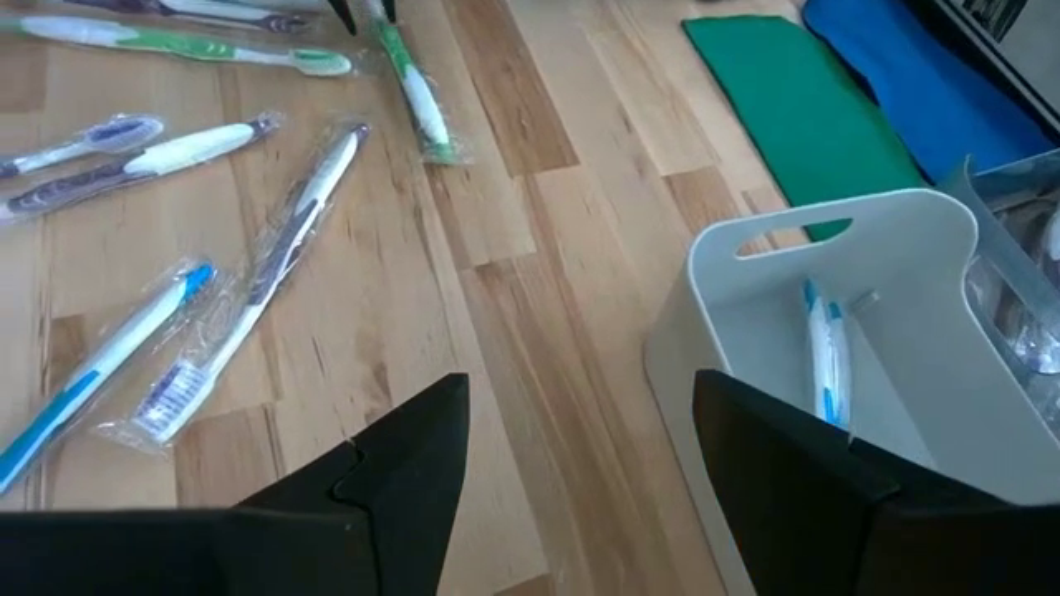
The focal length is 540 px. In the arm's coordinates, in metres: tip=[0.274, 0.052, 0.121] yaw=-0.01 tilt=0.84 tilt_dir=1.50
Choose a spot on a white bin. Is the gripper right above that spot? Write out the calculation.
White bin: at (939, 406)
Spot straight below the gripper: (542, 485)
Error right in the picture ≈ 0.186 m
Error up in the picture ≈ 0.037 m
Picture right, in the arm's axes = (cos(yaw), sin(yaw)) = (cos(-0.01), sin(-0.01)) = (1.000, -0.010)
Picture up, in the arm's axes = (-sin(yaw), cos(yaw)) = (0.010, 1.000)
Move = error right × picture right + error up × picture up = 0.186 × (1.000, -0.010) + 0.037 × (0.010, 1.000) = (0.186, 0.035) m
Goal = tip + move = (0.274, 0.052) + (0.186, 0.035) = (0.460, 0.087) m
Length of the move = √(0.186² + 0.035²) = 0.189 m
Lined up (within 0.02 m)? 0.189 ≥ 0.02, so no
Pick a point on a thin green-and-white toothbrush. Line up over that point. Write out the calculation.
Thin green-and-white toothbrush: at (86, 32)
Spot straight below the gripper: (542, 485)
Error right in the picture ≈ -0.258 m
Error up in the picture ≈ 0.232 m
Picture right, in the arm's axes = (cos(yaw), sin(yaw)) = (cos(-0.01), sin(-0.01)) = (1.000, -0.010)
Picture up, in the arm's axes = (-sin(yaw), cos(yaw)) = (0.010, 1.000)
Move = error right × picture right + error up × picture up = -0.258 × (1.000, -0.010) + 0.232 × (0.010, 1.000) = (-0.256, 0.235) m
Goal = tip + move = (0.274, 0.052) + (-0.256, 0.235) = (0.018, 0.287) m
Length of the move = √((-0.256)² + 0.235²) = 0.348 m
Lined up already (within 0.02 m)? 0.348 ≥ 0.02, so no
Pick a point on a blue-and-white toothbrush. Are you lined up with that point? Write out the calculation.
Blue-and-white toothbrush: at (72, 399)
Spot straight below the gripper: (542, 485)
Error right in the picture ≈ -0.187 m
Error up in the picture ≈ 0.025 m
Picture right, in the arm's axes = (cos(yaw), sin(yaw)) = (cos(-0.01), sin(-0.01)) = (1.000, -0.010)
Picture up, in the arm's axes = (-sin(yaw), cos(yaw)) = (0.010, 1.000)
Move = error right × picture right + error up × picture up = -0.187 × (1.000, -0.010) + 0.025 × (0.010, 1.000) = (-0.187, 0.027) m
Goal = tip + move = (0.274, 0.052) + (-0.187, 0.027) = (0.087, 0.079) m
Length of the move = √((-0.187)² + 0.027²) = 0.189 m
Lined up (within 0.02 m)? 0.189 ≥ 0.02, so no
